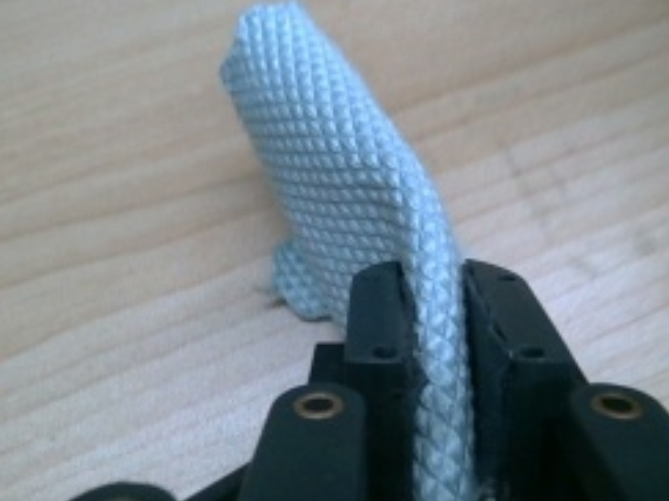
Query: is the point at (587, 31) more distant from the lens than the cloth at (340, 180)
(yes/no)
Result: Yes.
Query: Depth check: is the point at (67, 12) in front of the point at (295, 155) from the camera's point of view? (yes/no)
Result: No.
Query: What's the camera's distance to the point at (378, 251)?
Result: Somewhere near 110 millimeters.
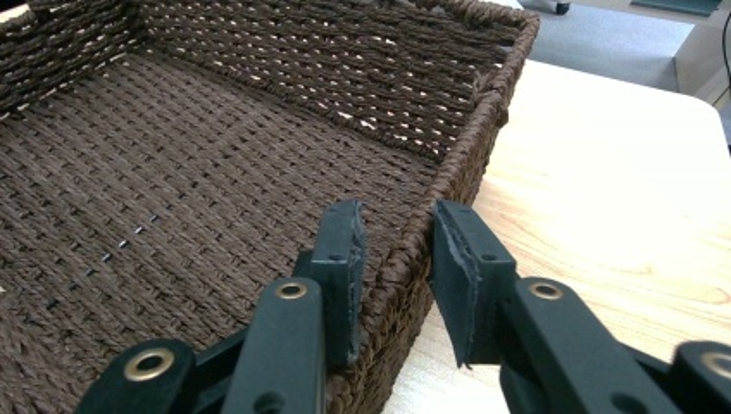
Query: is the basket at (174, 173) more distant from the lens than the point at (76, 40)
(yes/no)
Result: No.
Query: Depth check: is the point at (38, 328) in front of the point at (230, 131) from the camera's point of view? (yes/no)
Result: Yes.
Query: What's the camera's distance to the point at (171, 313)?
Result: Somewhere near 204 millimeters.
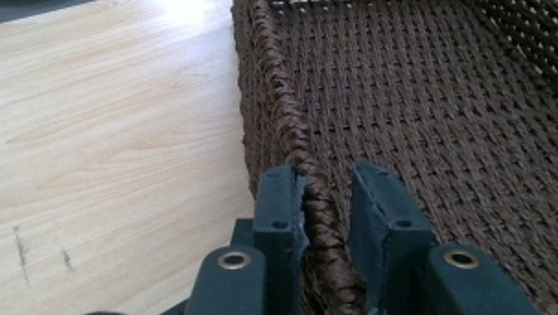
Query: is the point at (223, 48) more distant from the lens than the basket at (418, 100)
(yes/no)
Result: Yes.
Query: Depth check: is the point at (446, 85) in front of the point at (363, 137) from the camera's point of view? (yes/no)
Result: No.
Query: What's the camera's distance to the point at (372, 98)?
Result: Somewhere near 318 millimeters.
